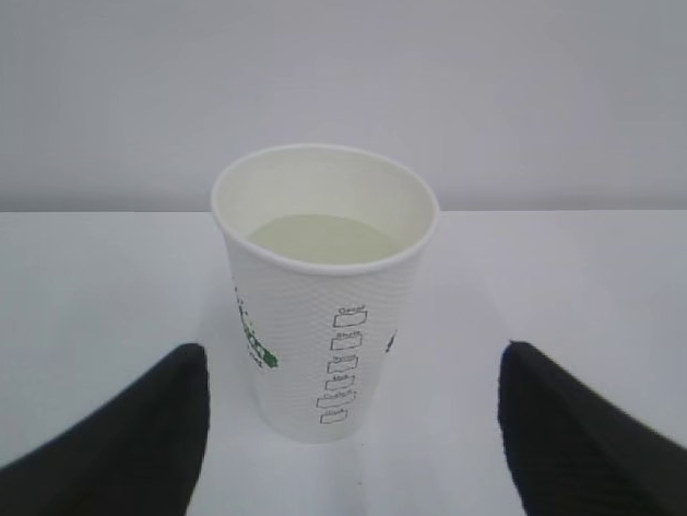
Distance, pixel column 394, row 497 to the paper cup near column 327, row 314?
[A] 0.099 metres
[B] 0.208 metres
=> [A]
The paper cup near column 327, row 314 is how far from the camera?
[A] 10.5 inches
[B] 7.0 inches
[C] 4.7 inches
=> [B]
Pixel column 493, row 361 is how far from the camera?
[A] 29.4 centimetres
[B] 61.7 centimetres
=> [A]
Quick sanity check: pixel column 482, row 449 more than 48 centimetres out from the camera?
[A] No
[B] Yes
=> [A]
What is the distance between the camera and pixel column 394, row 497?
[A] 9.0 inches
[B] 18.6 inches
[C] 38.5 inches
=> [A]
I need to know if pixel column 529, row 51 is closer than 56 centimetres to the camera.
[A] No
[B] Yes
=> [B]
